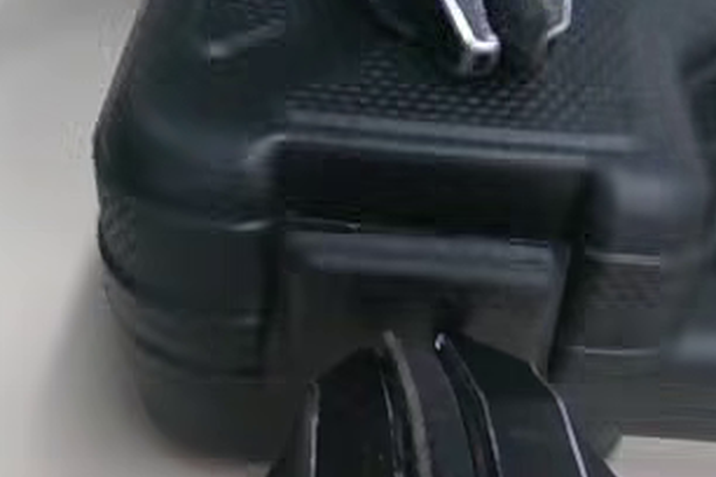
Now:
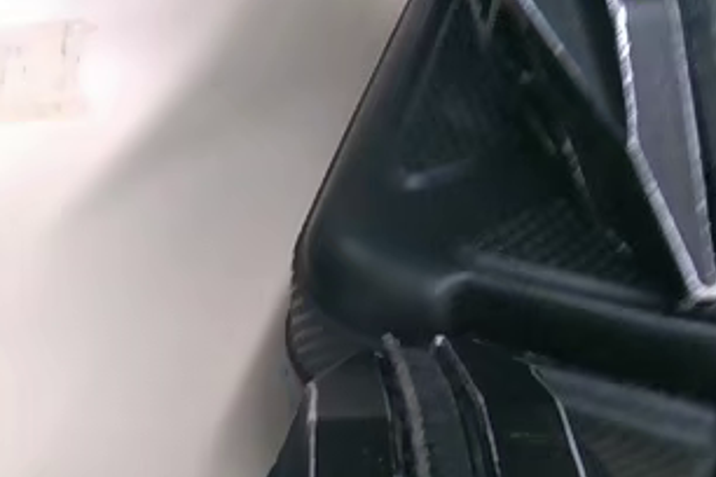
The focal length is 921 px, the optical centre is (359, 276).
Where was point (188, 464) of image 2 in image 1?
[12, 336]
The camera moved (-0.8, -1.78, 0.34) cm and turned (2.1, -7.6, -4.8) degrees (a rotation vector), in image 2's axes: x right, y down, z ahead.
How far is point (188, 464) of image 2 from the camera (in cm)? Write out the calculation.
Match in image 1: (12, 336)
Lens distortion: small
Corrected for the turn = (12, 336) rotated by (-2.1, 7.6, 4.8) degrees = (140, 344)
Parallax in y = 344 − 464 = -120 px
Pixels from centre = 344 − 276 = 68 px
Depth = (focal length × move down − pixels from centre × move ahead) ÷ parallax = (921 × (-1.78) − 68 × 0.34) ÷ (-120) = (-1639.38 − 23.12) ÷ (-120) = -1662.5 ÷ (-120) = 13.9 cm
